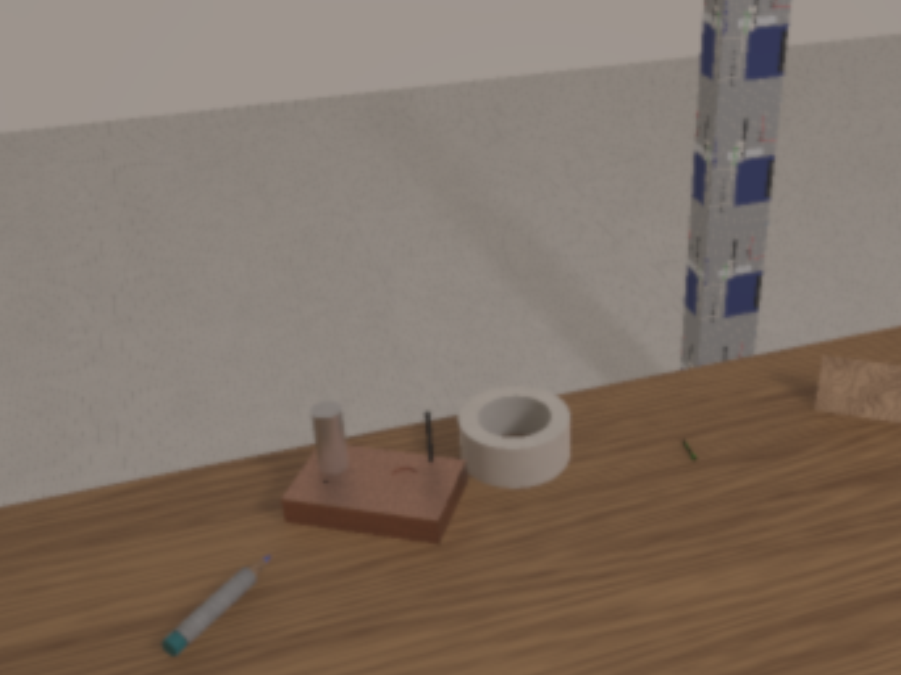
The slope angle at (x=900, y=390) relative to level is 62 degrees.
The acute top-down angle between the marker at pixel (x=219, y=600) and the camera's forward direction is 34 degrees.
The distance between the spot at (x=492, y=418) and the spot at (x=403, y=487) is 0.144 metres.
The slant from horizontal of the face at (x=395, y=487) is 5 degrees.
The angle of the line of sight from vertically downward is 60 degrees.
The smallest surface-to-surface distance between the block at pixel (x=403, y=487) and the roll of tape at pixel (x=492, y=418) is 0.010 metres.
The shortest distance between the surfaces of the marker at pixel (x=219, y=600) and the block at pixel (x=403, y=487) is 0.056 metres.
